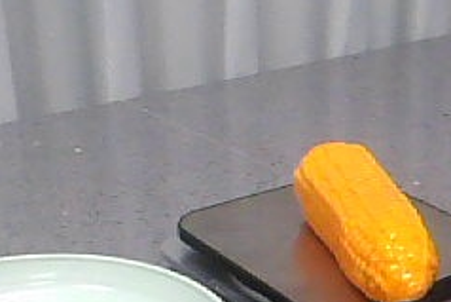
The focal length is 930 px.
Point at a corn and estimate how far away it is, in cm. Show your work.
Location: (378, 238)
Edges: (331, 248), (405, 195)
Apparent size = √((405 - 331)² + (248 - 195)²) = 91 px
Real size ≈ 4.4 cm
Depth = focal length × real size / apparent size = 930 × 4.4 / 91 = 45.0 cm
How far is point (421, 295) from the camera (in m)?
0.413
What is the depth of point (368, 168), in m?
0.472
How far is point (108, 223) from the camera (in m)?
0.597
